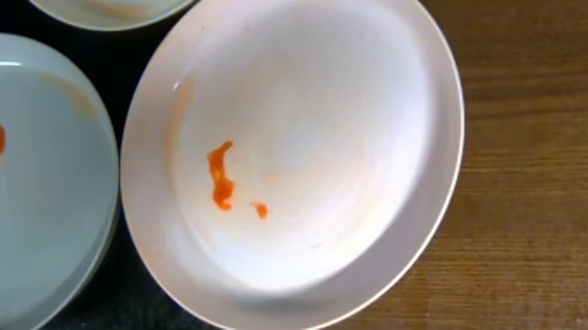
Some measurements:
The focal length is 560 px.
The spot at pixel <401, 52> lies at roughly 0.275 meters from the camera.
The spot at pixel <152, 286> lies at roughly 0.320 meters from the camera.
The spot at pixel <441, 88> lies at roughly 0.258 meters from the camera.
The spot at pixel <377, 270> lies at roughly 0.264 meters from the camera.
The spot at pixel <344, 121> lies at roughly 0.288 meters from the camera.
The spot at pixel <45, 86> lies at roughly 0.356 meters from the camera.
